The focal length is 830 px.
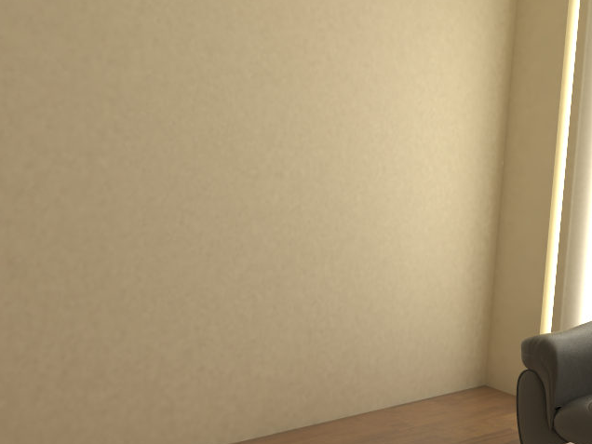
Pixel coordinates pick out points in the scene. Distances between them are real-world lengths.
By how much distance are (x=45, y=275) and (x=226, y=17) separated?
1.30 m

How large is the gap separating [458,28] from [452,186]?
867 mm

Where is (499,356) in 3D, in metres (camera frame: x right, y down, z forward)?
(1.20, 0.79, 4.87)

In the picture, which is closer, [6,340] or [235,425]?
[6,340]

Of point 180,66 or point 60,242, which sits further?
point 180,66

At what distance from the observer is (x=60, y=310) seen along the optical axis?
10.5ft

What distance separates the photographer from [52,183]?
10.2 ft

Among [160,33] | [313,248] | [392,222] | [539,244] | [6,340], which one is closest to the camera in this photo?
[6,340]

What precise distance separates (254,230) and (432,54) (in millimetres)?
1420

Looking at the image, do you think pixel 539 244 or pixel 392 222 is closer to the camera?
pixel 392 222

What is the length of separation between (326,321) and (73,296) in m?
1.33

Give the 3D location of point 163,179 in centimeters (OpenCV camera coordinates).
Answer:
(-54, -18, 341)

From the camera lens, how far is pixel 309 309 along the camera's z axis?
4000 mm

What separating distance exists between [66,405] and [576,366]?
2.07 m

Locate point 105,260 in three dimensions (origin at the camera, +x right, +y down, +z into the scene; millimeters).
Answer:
(-750, 149, 3298)

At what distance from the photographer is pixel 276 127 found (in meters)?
3.74

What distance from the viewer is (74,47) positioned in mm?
3098

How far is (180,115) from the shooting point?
3418mm

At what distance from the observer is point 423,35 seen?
167 inches

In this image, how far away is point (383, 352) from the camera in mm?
4368

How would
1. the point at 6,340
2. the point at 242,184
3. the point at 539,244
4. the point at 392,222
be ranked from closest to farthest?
the point at 6,340 → the point at 242,184 → the point at 392,222 → the point at 539,244

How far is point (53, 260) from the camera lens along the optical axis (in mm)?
3162

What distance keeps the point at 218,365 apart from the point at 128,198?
883mm
